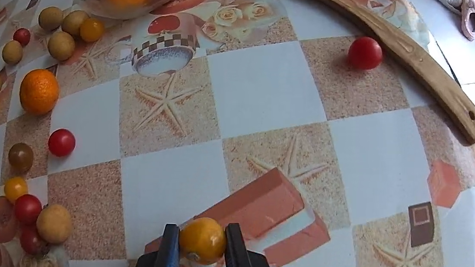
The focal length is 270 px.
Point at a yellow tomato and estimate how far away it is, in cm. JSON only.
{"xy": [203, 239], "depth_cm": 10.5}
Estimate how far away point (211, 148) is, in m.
0.156
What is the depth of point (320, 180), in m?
0.138
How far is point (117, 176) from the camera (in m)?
0.164
